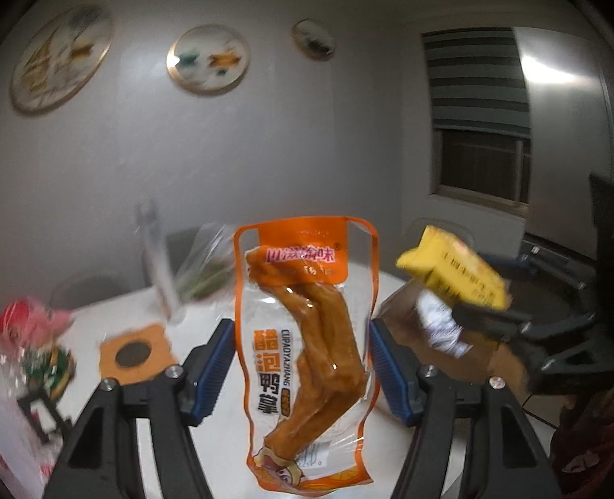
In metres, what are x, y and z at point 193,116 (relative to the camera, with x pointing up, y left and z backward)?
(0.621, 0.522, -0.938)

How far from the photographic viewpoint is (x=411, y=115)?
1.684 meters

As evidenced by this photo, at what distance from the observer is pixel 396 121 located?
5.673ft

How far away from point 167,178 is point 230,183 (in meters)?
0.317

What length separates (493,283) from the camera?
144mm

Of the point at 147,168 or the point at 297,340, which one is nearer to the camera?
the point at 297,340

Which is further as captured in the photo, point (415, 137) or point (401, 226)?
point (401, 226)

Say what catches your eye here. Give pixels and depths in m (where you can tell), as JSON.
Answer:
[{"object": "white packet", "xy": [440, 324]}, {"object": "open cardboard box", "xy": [484, 348]}, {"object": "white table", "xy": [113, 312], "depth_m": 0.533}, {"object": "clear plastic roll", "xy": [158, 263]}, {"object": "orange coaster", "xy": [135, 350], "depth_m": 0.398}]

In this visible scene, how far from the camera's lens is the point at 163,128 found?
2.869 feet

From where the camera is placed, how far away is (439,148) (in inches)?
65.72

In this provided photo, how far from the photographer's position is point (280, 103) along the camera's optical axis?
3.810 ft

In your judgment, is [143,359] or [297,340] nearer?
[297,340]

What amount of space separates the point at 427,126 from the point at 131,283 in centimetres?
222.9

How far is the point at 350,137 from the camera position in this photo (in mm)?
1505

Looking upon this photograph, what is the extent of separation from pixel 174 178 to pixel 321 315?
3.671 ft

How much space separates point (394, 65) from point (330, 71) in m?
0.766

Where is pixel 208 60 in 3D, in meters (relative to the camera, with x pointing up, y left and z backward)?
(0.904, 0.459, -0.843)

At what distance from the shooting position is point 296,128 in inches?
49.91
